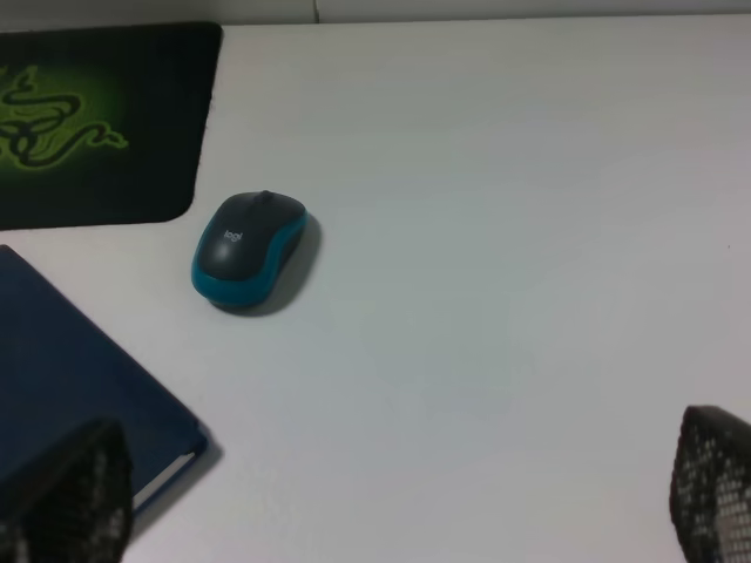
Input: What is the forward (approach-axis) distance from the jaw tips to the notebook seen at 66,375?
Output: 26.5 centimeters
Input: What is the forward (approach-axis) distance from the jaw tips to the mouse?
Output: 31.5 centimeters
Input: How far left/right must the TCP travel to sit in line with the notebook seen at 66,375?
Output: left by 18.2 centimeters
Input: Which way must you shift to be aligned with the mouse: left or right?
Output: left
